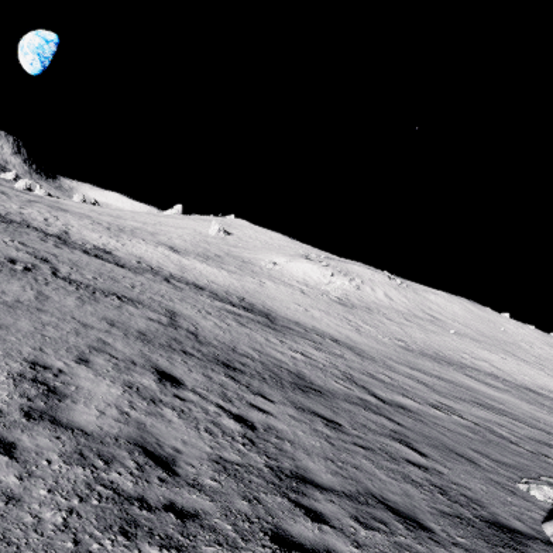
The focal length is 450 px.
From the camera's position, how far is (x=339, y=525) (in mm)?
5982

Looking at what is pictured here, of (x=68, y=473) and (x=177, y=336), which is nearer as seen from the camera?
(x=68, y=473)

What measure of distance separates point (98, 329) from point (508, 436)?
15.4 metres

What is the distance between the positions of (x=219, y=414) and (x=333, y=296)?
138ft

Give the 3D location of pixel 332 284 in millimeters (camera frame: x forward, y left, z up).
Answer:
(54618, -6660, -1215)

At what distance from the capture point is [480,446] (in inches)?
547

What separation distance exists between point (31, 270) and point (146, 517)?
15422mm

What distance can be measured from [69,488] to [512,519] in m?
8.23

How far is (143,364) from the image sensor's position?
413 inches

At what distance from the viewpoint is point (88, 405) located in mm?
7263

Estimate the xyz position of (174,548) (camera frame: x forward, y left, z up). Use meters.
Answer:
(4.34, 1.04, -2.78)

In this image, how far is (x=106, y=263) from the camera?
92.1 ft

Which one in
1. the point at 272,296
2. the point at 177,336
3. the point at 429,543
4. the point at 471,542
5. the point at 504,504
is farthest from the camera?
the point at 272,296

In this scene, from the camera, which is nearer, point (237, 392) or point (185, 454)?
point (185, 454)

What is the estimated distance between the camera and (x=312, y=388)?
13999mm

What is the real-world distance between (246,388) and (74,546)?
761cm

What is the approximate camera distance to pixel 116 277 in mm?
23521

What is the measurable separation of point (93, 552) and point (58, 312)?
9944mm

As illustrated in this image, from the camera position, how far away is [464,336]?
168 feet

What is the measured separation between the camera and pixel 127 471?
5578 millimetres

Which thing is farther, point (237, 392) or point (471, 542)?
point (237, 392)

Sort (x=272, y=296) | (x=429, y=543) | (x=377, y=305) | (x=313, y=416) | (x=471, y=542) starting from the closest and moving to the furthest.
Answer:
1. (x=429, y=543)
2. (x=471, y=542)
3. (x=313, y=416)
4. (x=272, y=296)
5. (x=377, y=305)

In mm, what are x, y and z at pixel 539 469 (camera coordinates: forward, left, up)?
(13537, -8051, -5954)
